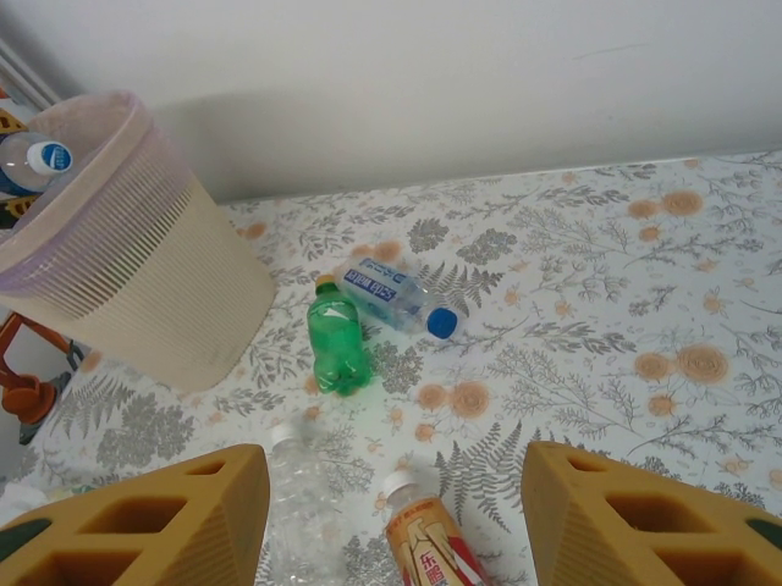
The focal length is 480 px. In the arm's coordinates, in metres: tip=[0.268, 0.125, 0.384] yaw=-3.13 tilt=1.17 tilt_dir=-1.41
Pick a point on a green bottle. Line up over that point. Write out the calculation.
Green bottle: at (337, 348)
Spot straight below the gripper: below the picture
Gap right in the picture ≈ -0.180 m
Gap up in the picture ≈ 0.254 m
Picture right, in the arm's axes = (cos(yaw), sin(yaw)) = (cos(-3.13), sin(-3.13)) = (-1.000, -0.012)
Picture up, in the arm's axes = (-sin(yaw), cos(yaw)) = (0.012, -1.000)
Move = gap right × picture right + gap up × picture up = -0.180 × (-1.000, -0.012) + 0.254 × (0.012, -1.000) = (0.183, -0.252) m
Target = tip + move = (0.268, 0.125) + (0.183, -0.252) = (0.451, -0.127) m
Distance to move = √(0.183² + (-0.252)²) = 0.311 m
Lined up already (within 0.02 m)? 0.311 ≥ 0.02, so no
